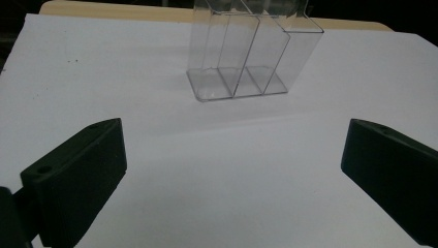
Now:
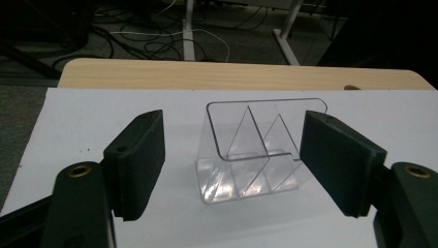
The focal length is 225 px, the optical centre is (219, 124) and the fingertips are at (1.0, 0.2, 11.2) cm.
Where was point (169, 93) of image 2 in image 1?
[155, 24]
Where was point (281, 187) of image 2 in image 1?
[271, 90]
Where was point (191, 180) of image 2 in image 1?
[184, 84]
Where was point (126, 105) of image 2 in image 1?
[112, 30]
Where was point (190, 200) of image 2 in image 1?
[185, 99]
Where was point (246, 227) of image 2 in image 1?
[241, 119]
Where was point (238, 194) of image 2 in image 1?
[230, 94]
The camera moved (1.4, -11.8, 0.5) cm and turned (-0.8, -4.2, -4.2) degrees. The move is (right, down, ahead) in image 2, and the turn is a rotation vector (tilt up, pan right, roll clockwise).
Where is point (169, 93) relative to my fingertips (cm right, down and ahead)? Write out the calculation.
Same point in image 1: (155, 24)
Lens distortion: small
With the camera's turn undone = (155, 24) rotated by (0.8, 4.2, 4.2) degrees = (180, 18)
Parallax in y = 18 - 93 = -75 px
Pixels from centre = 18 - 124 = -106 px
Depth = (focal length · move down - pixels from centre · move ahead) / parallax = (225 · (-11.8) - (-106) · 0.5) / (-75) = (-2655 - (-53)) / (-75) = -2602 / (-75) = 34.7 cm
Right of the camera = (x - centre x) · depth / focal length = (169 - 219) · 34.7 / 225 = -7.7 cm
Down from the camera = (y - centre y) · depth / focal length = (93 - 124) · 34.7 / 225 = -4.8 cm
From the fingertips = (right, down, depth) - fingertips = (-7.7, -4.8, 34.7) - (1.0, 0.2, 11.2) = (-8.7, -5.0, 23.5) cm
If I closed now, would that point be between the fingertips? no
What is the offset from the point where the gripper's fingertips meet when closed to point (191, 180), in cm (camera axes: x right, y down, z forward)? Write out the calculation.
Same point in image 1: (184, 84)
Lens distortion: small
With the camera's turn undone = (184, 84) rotated by (0.8, 4.2, 4.2) degrees = (204, 79)
Parallax in y = 79 - 180 = -101 px
Pixels from centre = 79 - 124 = -45 px
Depth = (focal length · move down - pixels from centre · move ahead) / parallax = (225 · (-11.8) - (-45) · 0.5) / (-101) = (-2655 - (-22.5)) / (-101) = -2632.5 / (-101) = 26.1 cm
Right of the camera = (x - centre x) · depth / focal length = (191 - 219) · 26.1 / 225 = -3.2 cm
Down from the camera = (y - centre y) · depth / focal length = (180 - 124) · 26.1 / 225 = 6.5 cm
From the fingertips = (right, down, depth) - fingertips = (-3.2, 6.5, 26.1) - (1.0, 0.2, 11.2) = (-4.2, 6.3, 14.9) cm
If I closed now, would that point be between the fingertips? no
